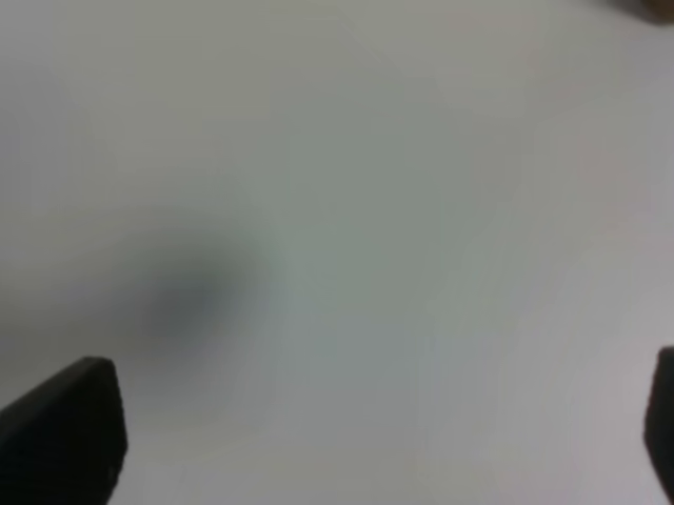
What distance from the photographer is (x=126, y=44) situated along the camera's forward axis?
258 millimetres

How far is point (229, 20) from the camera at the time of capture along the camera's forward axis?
0.261m

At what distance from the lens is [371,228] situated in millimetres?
255

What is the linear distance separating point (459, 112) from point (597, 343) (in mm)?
108

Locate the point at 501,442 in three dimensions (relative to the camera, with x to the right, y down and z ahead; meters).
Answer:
(0.062, 0.072, 0.249)

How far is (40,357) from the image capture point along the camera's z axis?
9.60 inches

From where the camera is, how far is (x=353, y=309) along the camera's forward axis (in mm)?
252

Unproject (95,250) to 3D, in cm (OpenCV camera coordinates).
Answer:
(-9.6, -0.2, 24.9)

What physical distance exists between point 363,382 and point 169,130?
0.413ft

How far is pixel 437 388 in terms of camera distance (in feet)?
0.821

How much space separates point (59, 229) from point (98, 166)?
0.094 ft

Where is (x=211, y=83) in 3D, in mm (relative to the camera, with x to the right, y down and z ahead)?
(-53, -70, 258)

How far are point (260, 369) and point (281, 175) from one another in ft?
0.254

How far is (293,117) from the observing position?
25.9cm

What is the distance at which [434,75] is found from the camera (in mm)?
264

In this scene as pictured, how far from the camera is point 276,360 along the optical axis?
248 mm

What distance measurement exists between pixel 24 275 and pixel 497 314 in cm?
18.4
